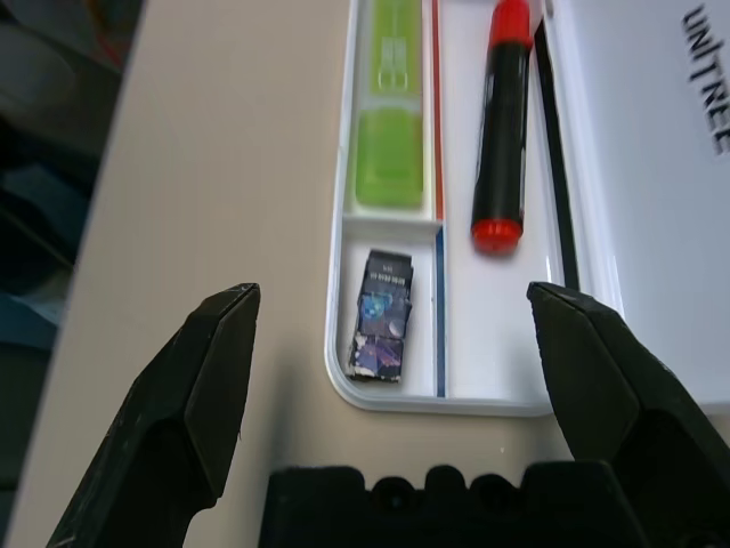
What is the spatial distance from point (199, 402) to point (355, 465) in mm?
80

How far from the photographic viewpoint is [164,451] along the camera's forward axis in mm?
75

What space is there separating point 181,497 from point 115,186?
13.2 cm

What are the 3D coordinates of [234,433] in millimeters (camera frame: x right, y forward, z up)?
(-27, 98, -35)

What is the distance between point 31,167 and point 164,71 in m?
0.222

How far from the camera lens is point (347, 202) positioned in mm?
176

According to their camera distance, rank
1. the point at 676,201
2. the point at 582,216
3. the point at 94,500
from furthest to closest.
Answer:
the point at 582,216 > the point at 676,201 > the point at 94,500

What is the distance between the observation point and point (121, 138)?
179 millimetres

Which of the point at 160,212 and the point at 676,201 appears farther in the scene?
the point at 160,212

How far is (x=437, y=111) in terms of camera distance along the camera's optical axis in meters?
0.194

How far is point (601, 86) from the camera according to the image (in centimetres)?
16.8

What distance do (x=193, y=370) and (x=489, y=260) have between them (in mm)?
120

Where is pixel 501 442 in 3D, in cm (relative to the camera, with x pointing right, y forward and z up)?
(4.8, 15.1, -5.7)

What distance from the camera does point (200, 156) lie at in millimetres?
180

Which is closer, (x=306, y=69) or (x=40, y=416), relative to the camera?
(x=40, y=416)

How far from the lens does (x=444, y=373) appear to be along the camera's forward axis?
15.2cm

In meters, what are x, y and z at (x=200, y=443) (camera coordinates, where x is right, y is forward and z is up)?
(-0.028, 0.079, -0.030)

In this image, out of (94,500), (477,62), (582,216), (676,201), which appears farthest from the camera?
(477,62)

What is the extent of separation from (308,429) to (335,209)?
0.081 metres

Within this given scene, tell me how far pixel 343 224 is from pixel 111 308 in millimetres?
87

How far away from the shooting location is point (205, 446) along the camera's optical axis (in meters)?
0.082

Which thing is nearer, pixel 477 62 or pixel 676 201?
pixel 676 201

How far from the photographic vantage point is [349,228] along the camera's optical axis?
0.171m
